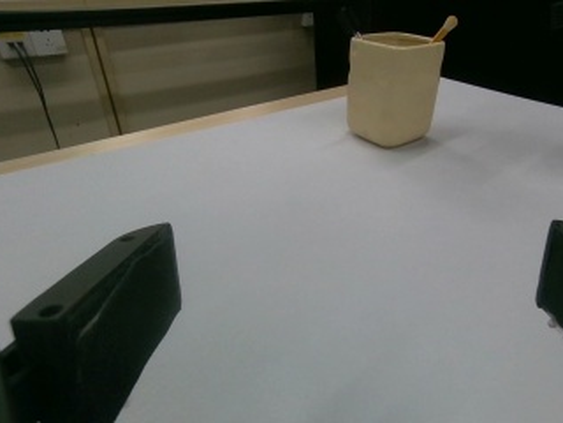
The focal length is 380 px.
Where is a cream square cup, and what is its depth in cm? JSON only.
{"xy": [393, 85], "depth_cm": 39.3}
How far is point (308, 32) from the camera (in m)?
1.821
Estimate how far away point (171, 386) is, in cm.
18.9
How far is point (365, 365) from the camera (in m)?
0.201
